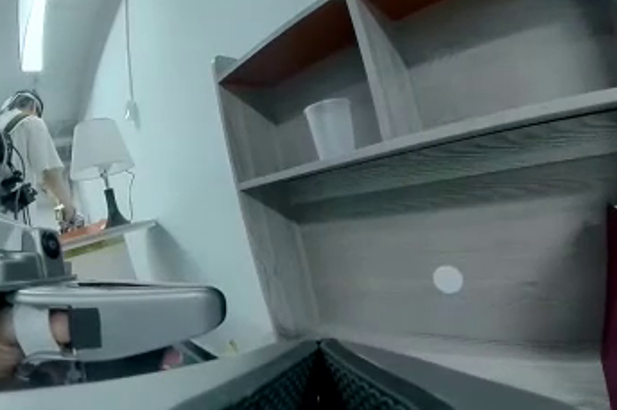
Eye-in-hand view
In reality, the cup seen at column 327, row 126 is 6 centimetres wide.
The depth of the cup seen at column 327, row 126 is 36 centimetres.
